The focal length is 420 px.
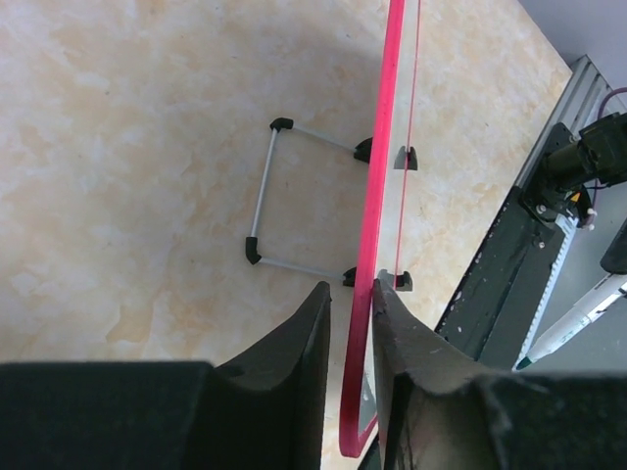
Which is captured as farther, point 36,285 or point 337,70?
point 337,70

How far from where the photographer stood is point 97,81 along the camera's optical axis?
383 mm

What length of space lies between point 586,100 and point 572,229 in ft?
0.920

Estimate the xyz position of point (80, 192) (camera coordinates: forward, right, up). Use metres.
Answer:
(0.358, -0.187, 0.034)

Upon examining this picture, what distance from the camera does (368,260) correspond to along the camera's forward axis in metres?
0.139

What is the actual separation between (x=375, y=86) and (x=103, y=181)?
325 millimetres

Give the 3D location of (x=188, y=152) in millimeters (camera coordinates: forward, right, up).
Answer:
(402, -114, 76)

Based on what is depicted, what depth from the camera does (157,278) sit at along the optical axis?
36.6 cm

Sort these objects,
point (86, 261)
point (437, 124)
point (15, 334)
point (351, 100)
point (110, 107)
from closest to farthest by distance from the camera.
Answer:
point (15, 334) → point (86, 261) → point (110, 107) → point (351, 100) → point (437, 124)

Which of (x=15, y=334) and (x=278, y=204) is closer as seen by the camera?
(x=15, y=334)

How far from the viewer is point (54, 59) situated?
373mm

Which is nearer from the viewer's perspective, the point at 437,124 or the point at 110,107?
the point at 110,107

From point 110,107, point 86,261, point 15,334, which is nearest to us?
point 15,334

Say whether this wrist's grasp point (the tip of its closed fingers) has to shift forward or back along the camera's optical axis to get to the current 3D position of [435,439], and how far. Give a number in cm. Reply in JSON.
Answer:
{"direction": "back", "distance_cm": 10.3}

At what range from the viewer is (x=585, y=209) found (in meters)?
0.640

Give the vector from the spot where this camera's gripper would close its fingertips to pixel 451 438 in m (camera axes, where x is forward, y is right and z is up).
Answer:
(-0.109, -0.001, 0.000)

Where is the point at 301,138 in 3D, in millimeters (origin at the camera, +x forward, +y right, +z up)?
(456, -12, 103)

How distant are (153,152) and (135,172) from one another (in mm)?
25

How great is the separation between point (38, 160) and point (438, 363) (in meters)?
0.372

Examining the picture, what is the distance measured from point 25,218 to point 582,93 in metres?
0.840

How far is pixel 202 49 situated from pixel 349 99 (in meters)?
0.168

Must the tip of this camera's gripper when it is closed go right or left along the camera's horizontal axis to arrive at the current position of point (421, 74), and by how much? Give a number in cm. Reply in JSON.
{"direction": "right", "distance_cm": 13.3}

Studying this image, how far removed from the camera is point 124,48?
0.400 metres

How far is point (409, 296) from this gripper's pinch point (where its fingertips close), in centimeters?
33.5

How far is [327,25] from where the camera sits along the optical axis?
508mm

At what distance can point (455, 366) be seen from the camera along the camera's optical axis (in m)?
0.076

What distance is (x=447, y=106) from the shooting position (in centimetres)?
56.5
